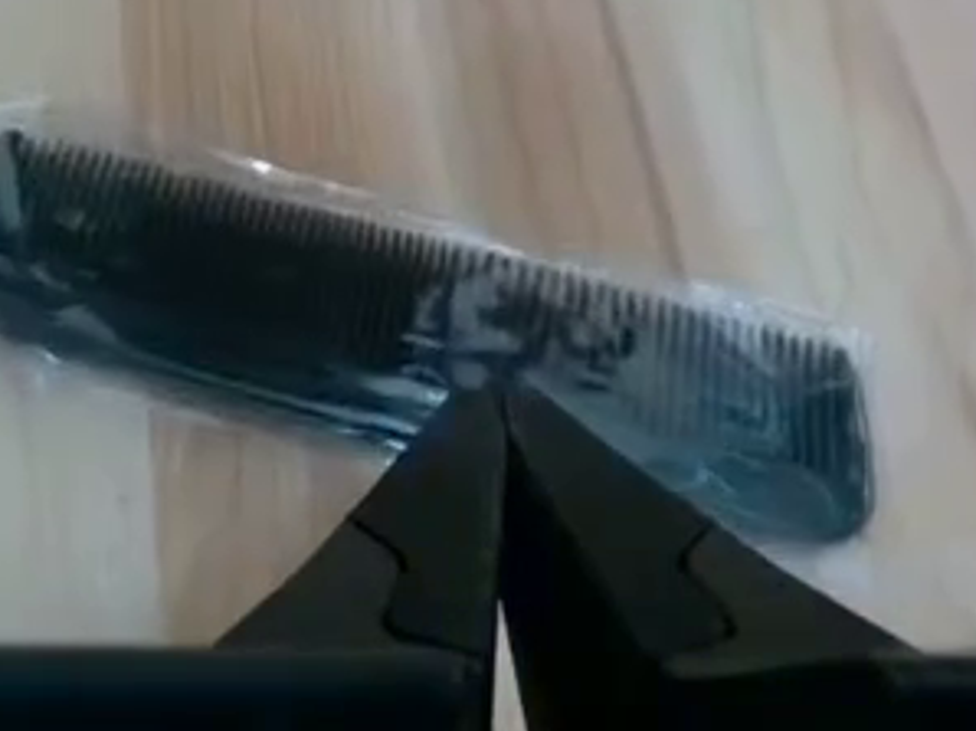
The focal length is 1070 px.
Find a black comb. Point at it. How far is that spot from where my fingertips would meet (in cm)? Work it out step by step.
Where the fingertips would meet: pixel (499, 430), depth ≈ 10.9 cm
Black comb: pixel (276, 306), depth ≈ 13.7 cm
Forward = object depth - fingertip depth = 13.7 - 10.9 = 2.8 cm
Right of the fingertips ≈ -2.6 cm
Down from the fingertips ≈ -1.1 cm
Distance = √(forward² + right² + down²) = √(2.8² + (-2.6)² + (-1.1)²) = 4.0 cm
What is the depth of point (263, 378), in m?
0.13
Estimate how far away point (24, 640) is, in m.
0.12
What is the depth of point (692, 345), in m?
0.15
